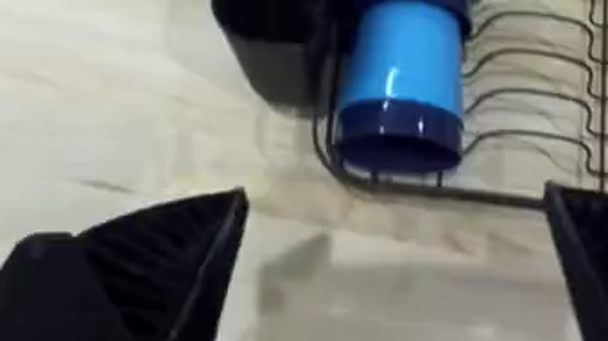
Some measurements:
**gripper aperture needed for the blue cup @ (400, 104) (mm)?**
The blue cup @ (400, 104): about 64 millimeters.

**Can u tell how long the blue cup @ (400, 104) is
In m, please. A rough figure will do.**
Best guess, 0.10 meters.

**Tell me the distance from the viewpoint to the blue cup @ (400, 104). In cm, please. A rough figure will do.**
35 centimeters.

